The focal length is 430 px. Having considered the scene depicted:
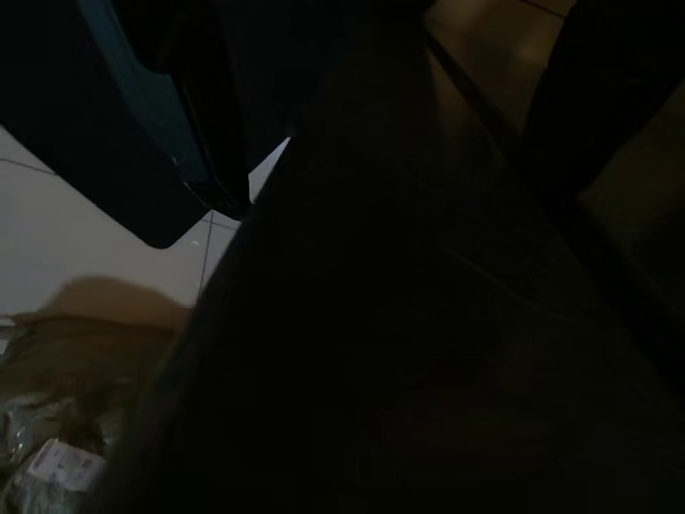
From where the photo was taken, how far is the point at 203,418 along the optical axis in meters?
0.081

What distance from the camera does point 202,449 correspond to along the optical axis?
0.078 m

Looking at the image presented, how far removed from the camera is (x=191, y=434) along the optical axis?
79 mm

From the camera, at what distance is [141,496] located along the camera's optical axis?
80mm

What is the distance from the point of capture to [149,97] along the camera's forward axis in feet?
0.227

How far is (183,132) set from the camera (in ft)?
0.247

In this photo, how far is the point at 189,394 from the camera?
0.084 meters

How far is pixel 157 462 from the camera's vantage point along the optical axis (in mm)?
76

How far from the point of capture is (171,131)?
7.5cm

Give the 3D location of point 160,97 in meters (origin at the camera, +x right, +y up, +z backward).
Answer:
(-0.030, 0.027, -0.069)

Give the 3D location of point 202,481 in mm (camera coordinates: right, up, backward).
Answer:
(-25, -39, -76)

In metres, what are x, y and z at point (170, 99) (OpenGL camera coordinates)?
(-0.028, 0.027, -0.069)
